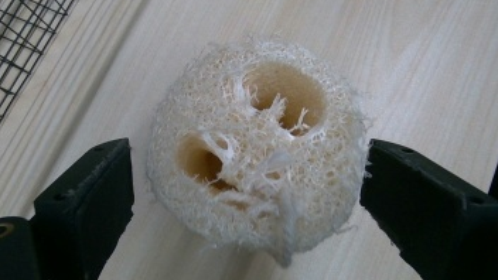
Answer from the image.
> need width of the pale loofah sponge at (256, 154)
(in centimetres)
5.8 centimetres
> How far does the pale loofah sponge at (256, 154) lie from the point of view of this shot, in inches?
3.2 inches
